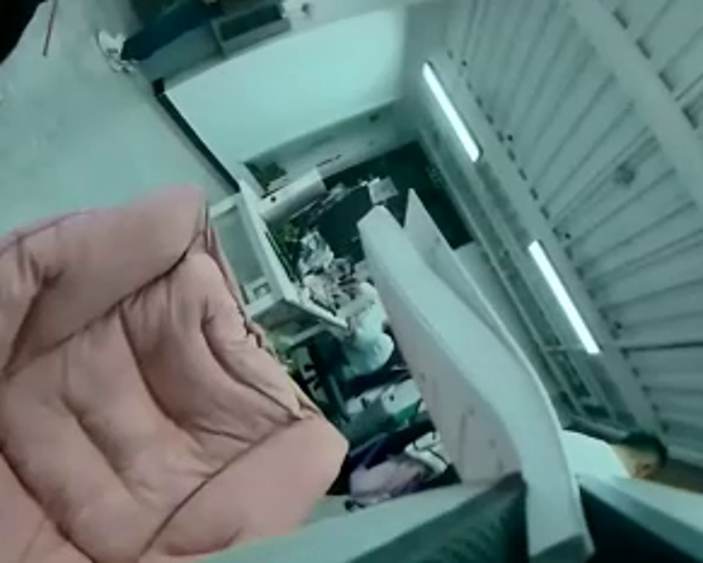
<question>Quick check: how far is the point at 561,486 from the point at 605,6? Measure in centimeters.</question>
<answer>238.6</answer>
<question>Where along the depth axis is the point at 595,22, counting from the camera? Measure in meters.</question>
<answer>1.424</answer>
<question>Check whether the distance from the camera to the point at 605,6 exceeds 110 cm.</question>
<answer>yes</answer>
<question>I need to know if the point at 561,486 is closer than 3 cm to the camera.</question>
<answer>no</answer>
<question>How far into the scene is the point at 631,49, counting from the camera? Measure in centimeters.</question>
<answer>132.6</answer>
